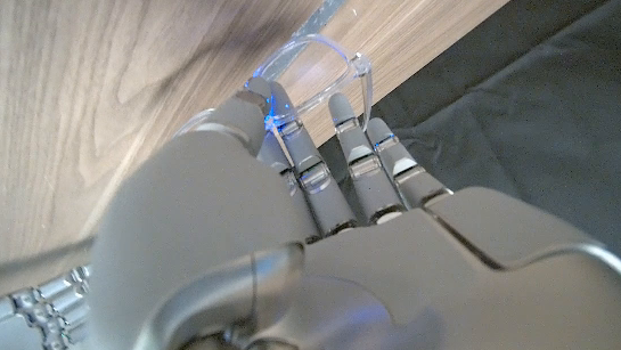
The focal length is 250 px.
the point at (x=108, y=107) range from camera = 178mm
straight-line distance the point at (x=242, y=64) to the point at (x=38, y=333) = 367mm
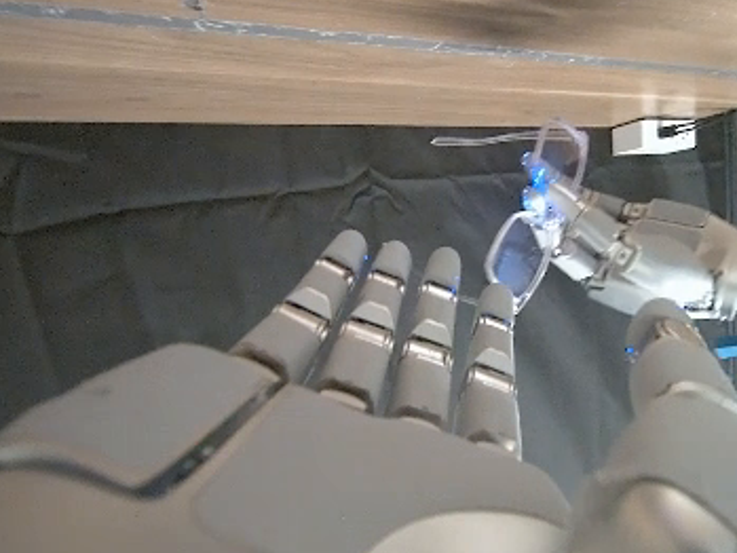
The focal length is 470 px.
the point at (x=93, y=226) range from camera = 580mm
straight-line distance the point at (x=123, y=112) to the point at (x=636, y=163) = 797mm
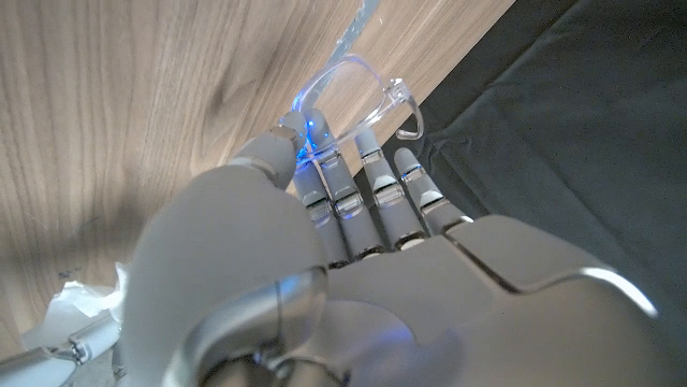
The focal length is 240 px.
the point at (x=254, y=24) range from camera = 200mm
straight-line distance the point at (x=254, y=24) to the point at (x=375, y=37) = 144mm
